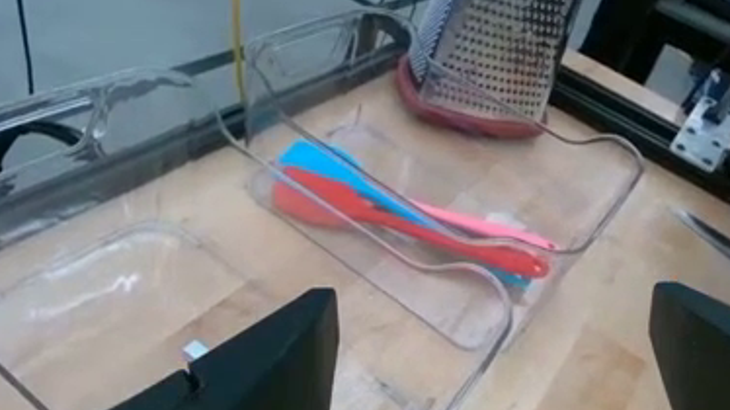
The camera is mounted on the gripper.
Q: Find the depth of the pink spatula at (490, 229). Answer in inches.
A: It's roughly 19.2 in from the lens.
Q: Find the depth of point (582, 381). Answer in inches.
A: It's roughly 15.7 in from the lens.
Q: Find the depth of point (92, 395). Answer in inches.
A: It's roughly 13.0 in from the lens.
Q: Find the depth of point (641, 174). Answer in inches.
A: It's roughly 24.1 in from the lens.
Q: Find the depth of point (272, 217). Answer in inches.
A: It's roughly 17.9 in from the lens.
